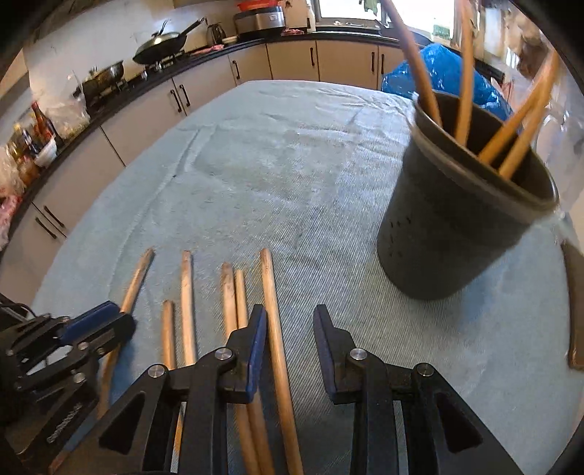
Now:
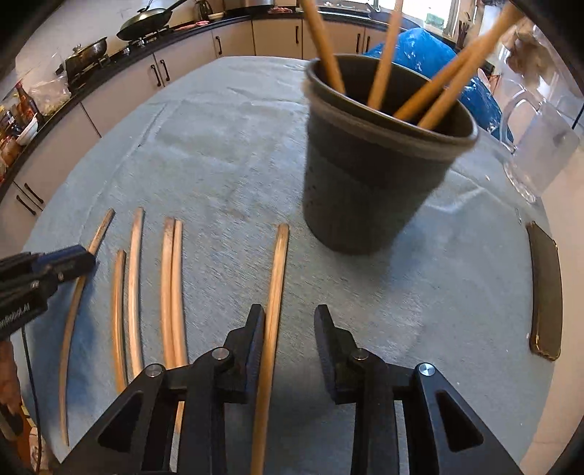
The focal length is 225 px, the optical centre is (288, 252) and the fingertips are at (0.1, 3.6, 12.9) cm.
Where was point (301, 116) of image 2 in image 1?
[354, 147]
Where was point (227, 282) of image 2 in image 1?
[305, 339]
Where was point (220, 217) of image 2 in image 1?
[289, 266]
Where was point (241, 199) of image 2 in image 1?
[310, 245]
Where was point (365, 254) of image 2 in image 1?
[442, 298]
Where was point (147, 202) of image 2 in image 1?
[195, 244]
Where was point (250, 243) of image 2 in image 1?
[327, 296]
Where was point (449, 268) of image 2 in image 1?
[507, 303]
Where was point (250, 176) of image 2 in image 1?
[316, 217]
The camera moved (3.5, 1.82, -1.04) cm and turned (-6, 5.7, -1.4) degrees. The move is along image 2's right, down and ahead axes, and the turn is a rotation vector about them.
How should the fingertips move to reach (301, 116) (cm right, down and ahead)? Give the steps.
Match in image 1: (354, 147)
Lens distortion: too large to triangulate
Depth by eye ≈ 21.0 cm
Right of the camera ≈ 1.4 cm
Down from the camera ≈ -14.7 cm
From the fingertips = (right, down, depth) - fingertips = (1.4, -14.7, 21.0) - (0.1, 3.6, 12.9) = (1.3, -18.3, 8.1) cm
Is that point where the fingertips would close? no
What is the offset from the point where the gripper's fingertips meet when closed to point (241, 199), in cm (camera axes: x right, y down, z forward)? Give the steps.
Match in image 1: (310, 245)
Lens distortion: small
With the camera's turn undone = (310, 245) rotated by (6, -5.7, 1.4) degrees = (288, 222)
Parallax in x = 288 - 241 = 47 px
Pixels from centre = 288 - 288 = 0 px
Depth = (focal length * move right - pixels from centre * move ahead) / parallax = (225 * 3.5 - 0 * (-1.04)) / 47 = (787.5 - 0) / 47 = 787.5 / 47 = 16.8 cm
Right of the camera ≈ -3.6 cm
Down from the camera ≈ -4.1 cm
From the fingertips = (right, down, depth) - fingertips = (-3.6, -4.1, 16.8) - (0.1, 3.6, 12.9) = (-3.7, -7.7, 3.9) cm
Is that point where the fingertips would close? no
